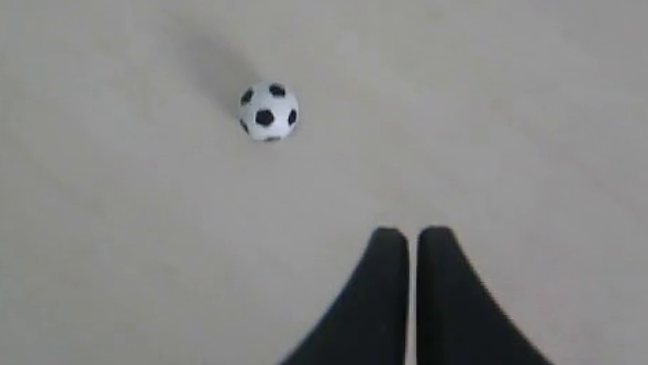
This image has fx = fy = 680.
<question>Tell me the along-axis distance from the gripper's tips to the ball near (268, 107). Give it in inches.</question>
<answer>10.7 in</answer>
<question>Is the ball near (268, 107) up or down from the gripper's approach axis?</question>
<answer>down</answer>
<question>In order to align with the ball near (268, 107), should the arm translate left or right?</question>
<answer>left</answer>
